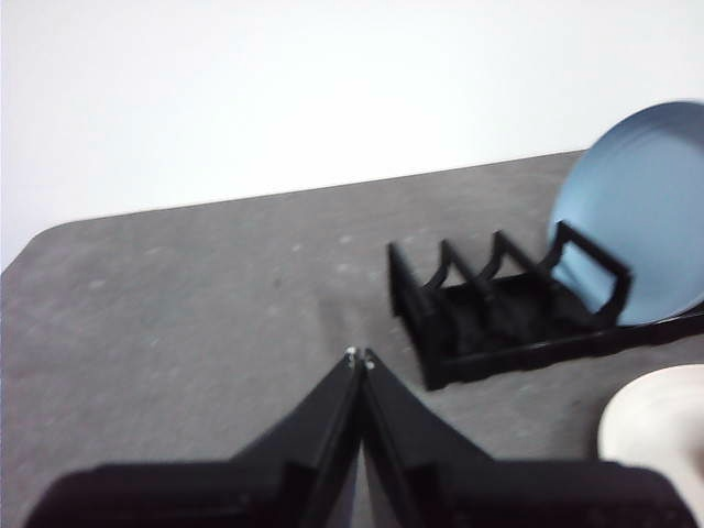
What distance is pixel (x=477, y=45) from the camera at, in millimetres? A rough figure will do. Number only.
766

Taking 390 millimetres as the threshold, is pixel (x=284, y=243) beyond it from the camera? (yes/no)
yes

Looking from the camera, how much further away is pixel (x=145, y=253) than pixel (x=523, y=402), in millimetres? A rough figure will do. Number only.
258

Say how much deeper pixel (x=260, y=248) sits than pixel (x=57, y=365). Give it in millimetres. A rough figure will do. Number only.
179

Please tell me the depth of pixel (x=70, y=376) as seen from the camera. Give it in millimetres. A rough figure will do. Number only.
447

